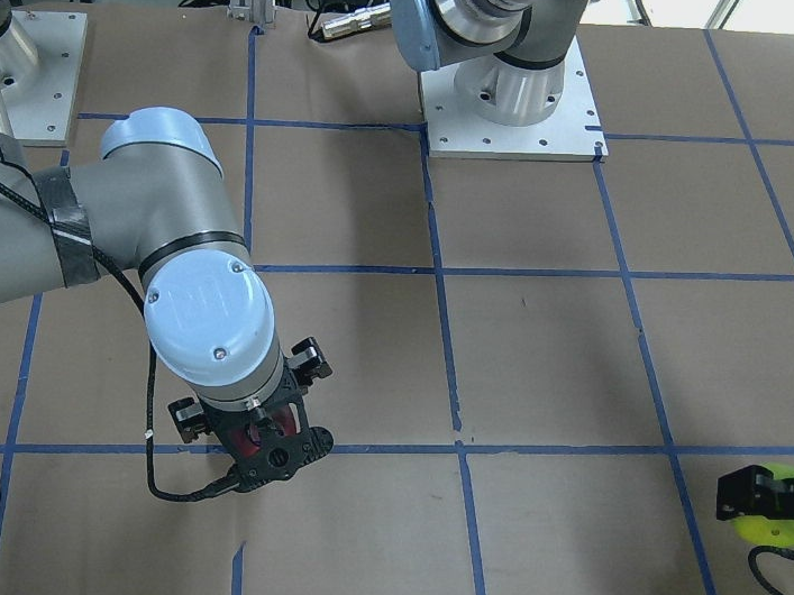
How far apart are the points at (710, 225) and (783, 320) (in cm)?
15.7
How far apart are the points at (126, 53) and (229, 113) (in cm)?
19.8
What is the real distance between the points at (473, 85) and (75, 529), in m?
0.776
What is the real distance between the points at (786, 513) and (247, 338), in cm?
53.3
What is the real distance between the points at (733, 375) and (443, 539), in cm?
41.6
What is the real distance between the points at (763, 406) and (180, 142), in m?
0.757
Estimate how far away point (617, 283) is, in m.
0.987
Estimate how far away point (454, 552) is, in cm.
80.7
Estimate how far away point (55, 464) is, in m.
0.835
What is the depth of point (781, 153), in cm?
110.5
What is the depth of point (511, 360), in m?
0.919
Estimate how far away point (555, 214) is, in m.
1.036
